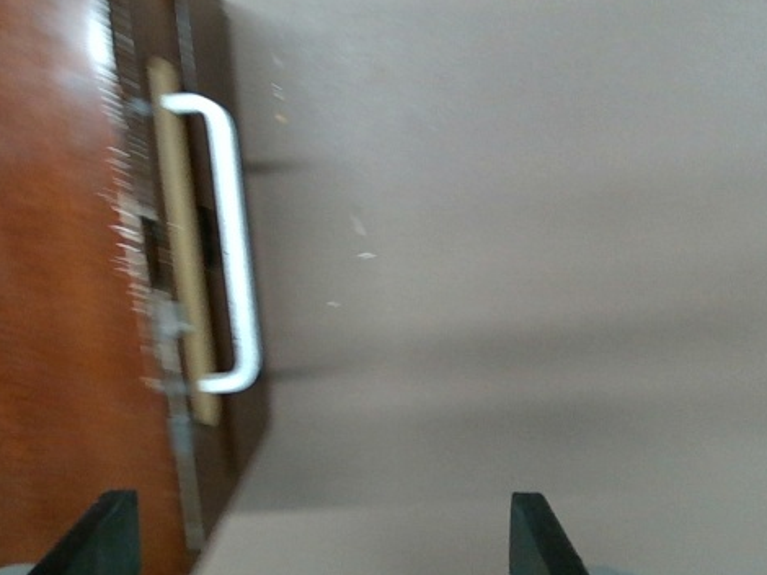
Question: Would a 90 millimetres advance of the TCP along its approach vector fall short of the handle?
Answer: Yes.

Question: Should the end effector go left or right so it's aligned with the handle?
Answer: left

Question: Find how much the handle is above or below the end effector axis, per the wrist camera. Report lengths in millimeters. Positive means down.
Answer: -73

